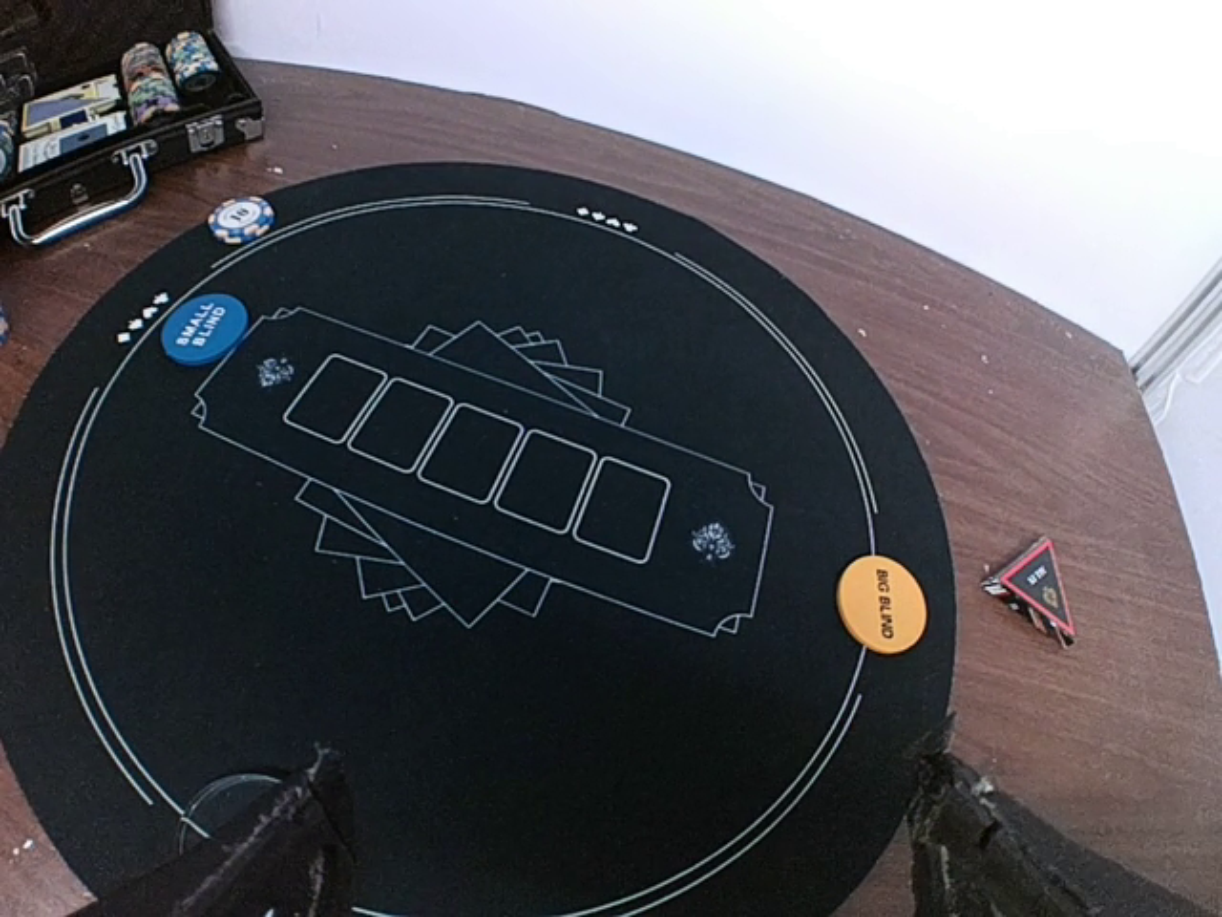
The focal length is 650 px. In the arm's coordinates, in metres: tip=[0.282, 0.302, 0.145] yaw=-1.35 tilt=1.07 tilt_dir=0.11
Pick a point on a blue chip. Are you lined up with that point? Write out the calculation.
Blue chip: pixel (205, 325)
Spot straight below the gripper: (555, 838)
Offset right in the image ≈ -0.195 m
Offset up in the image ≈ 0.210 m
Image right, in the arm's axes = (cos(yaw), sin(yaw)) = (cos(-1.35), sin(-1.35)) = (0.219, -0.976)
Image up, in the arm's axes = (-sin(yaw), cos(yaw)) = (0.976, 0.219)
Move = offset right × image right + offset up × image up = -0.195 × (0.219, -0.976) + 0.210 × (0.976, 0.219) = (0.162, 0.236) m
New position = tip + move = (0.282, 0.302) + (0.162, 0.236) = (0.444, 0.538) m
Distance to move = √(0.162² + 0.236²) = 0.286 m
Lined up (within 0.02 m)? 0.286 ≥ 0.02, so no
